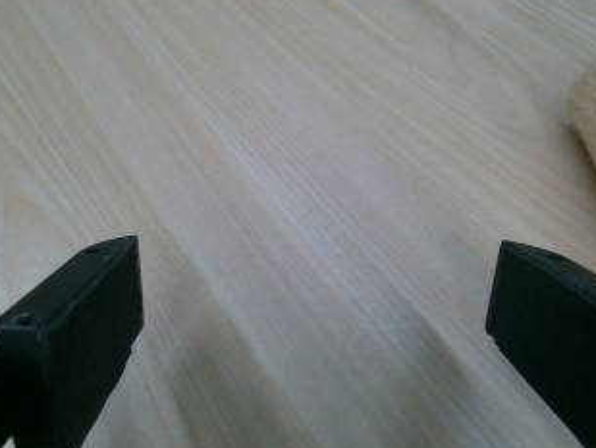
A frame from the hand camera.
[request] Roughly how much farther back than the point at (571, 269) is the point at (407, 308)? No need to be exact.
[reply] 44 mm
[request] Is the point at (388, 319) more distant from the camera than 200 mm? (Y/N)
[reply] N
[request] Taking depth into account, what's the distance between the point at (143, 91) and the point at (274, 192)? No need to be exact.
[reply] 69 mm
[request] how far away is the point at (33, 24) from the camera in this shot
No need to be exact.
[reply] 176 mm
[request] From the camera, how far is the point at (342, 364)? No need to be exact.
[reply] 113 mm
